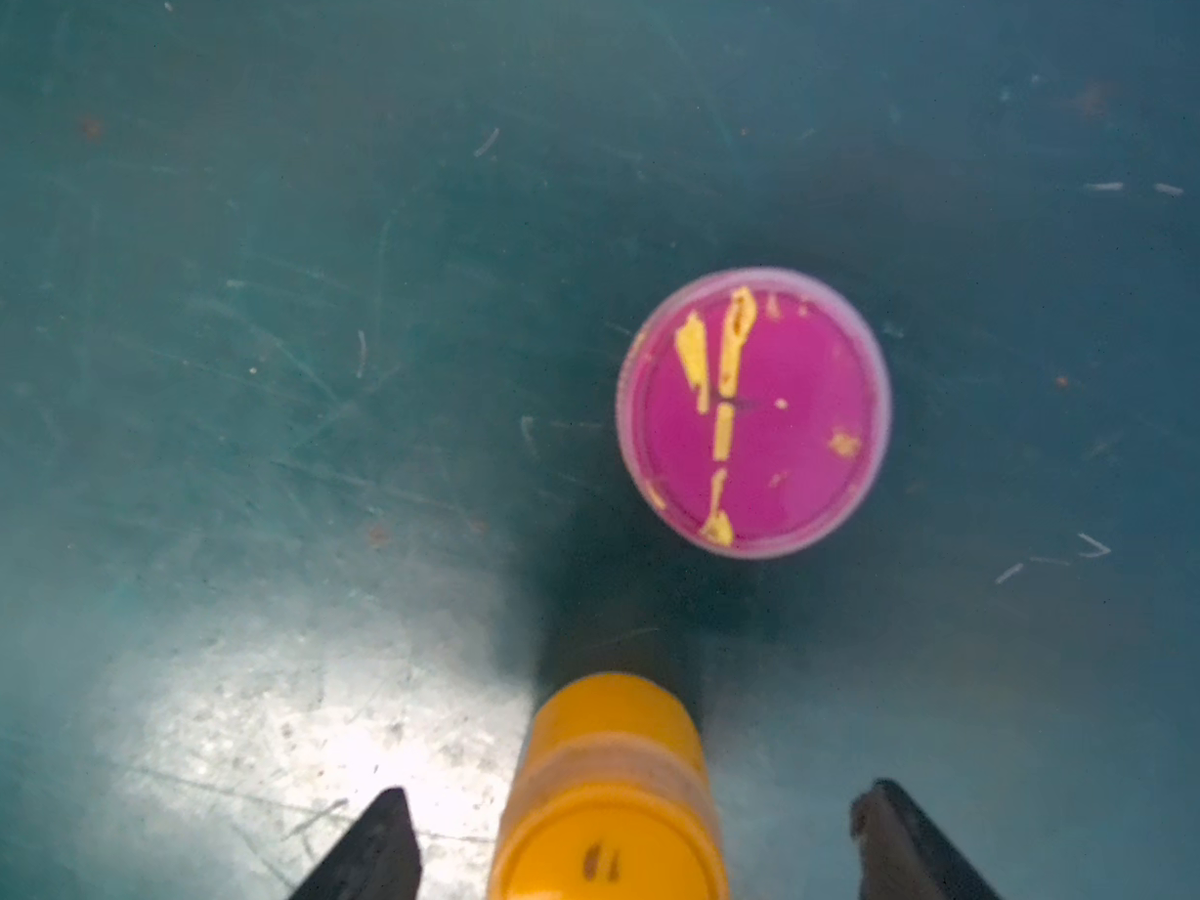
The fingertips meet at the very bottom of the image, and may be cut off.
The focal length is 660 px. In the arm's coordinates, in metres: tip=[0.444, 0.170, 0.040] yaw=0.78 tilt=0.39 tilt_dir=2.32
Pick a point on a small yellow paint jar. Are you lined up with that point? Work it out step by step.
Small yellow paint jar: at (606, 892)
Spot straight below the gripper: (627, 835)
Error right in the image ≈ -0.004 m
Error up in the image ≈ -0.001 m
Image right, in the arm's axes = (cos(yaw), sin(yaw)) = (cos(0.78), sin(0.78)) = (0.711, 0.703)
Image up, in the arm's axes = (-sin(yaw), cos(yaw)) = (-0.703, 0.711)
Move = error right × image right + error up × image up = -0.004 × (0.711, 0.703) + (-0.001) × (-0.703, 0.711) = (-0.002, -0.004) m
Goal = tip + move = (0.444, 0.170) + (-0.002, -0.004) = (0.442, 0.166) m
Length of the move = √((-0.002)² + (-0.004)²) = 0.004 m
Lined up (within 0.02 m)? 0.004 < 0.02, so yes
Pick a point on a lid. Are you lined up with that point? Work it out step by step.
Lid: at (755, 379)
Spot straight below the gripper: (627, 835)
Error right in the image ≈ 0.015 m
Error up in the image ≈ 0.061 m
Image right, in the arm's axes = (cos(yaw), sin(yaw)) = (cos(0.78), sin(0.78)) = (0.711, 0.703)
Image up, in the arm's axes = (-sin(yaw), cos(yaw)) = (-0.703, 0.711)
Move = error right × image right + error up × image up = 0.015 × (0.711, 0.703) + 0.061 × (-0.703, 0.711) = (-0.032, 0.054) m
Goal = tip + move = (0.444, 0.170) + (-0.032, 0.054) = (0.412, 0.224) m
Length of the move = √((-0.032)² + 0.054²) = 0.063 m
Lined up (within 0.02 m)? 0.063 ≥ 0.02, so no
